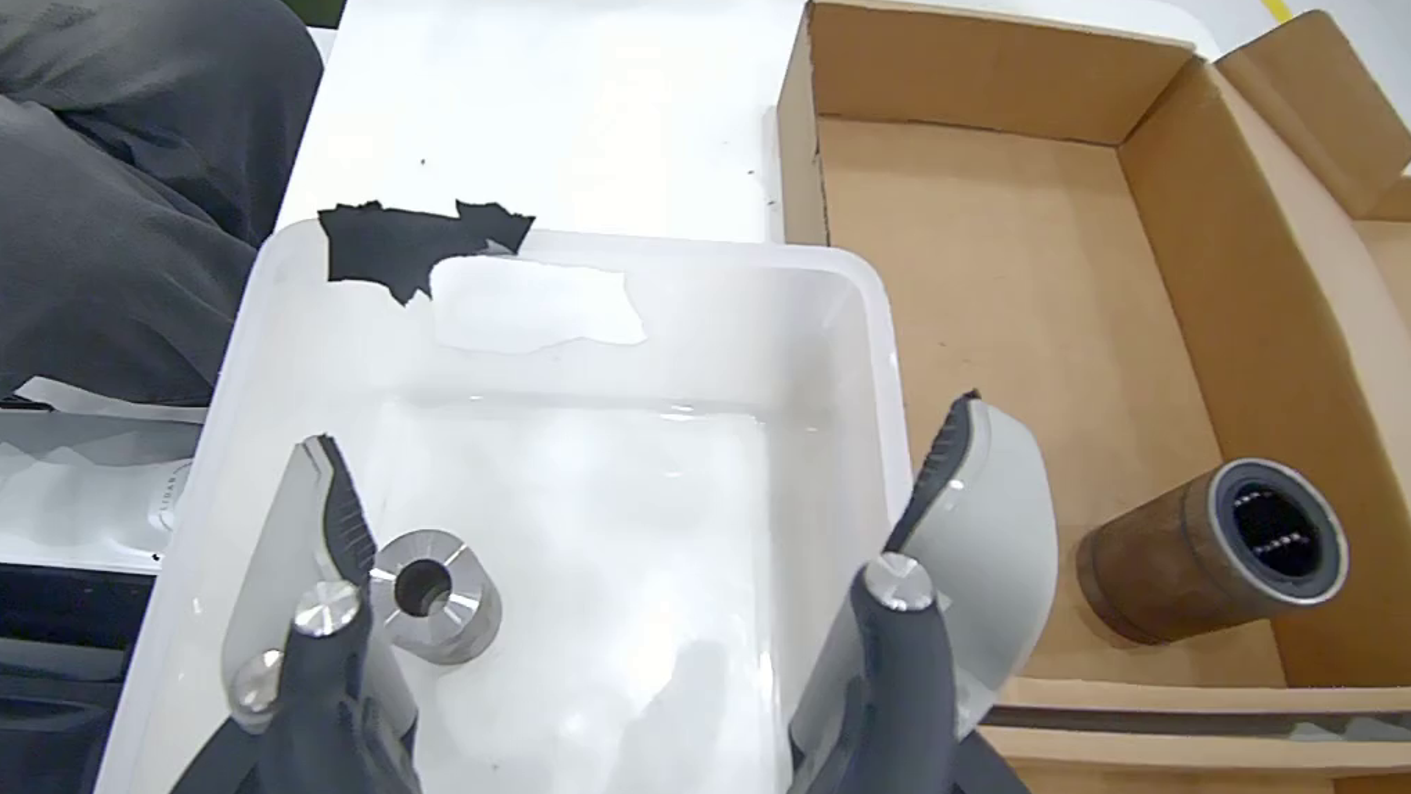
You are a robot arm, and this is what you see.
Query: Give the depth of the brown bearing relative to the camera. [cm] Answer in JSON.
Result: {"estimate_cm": 20.7}
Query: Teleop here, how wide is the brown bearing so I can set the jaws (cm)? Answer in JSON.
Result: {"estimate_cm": 5.2}
